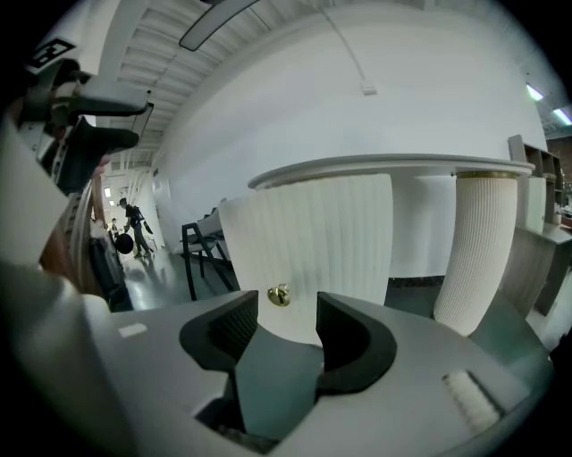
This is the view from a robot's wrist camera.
Which is the more distant of the spot at (335,128) and the spot at (298,144)?
spot at (298,144)
Which has more distance from the camera: the spot at (378,157) or the spot at (256,132)?
spot at (256,132)
Work out how much farther the spot at (180,198) lies from the camera than the spot at (219,282) does. I need it in centimetres.
57.8
Find the depth of the spot at (201,275). I need it in centimetres.
126.9
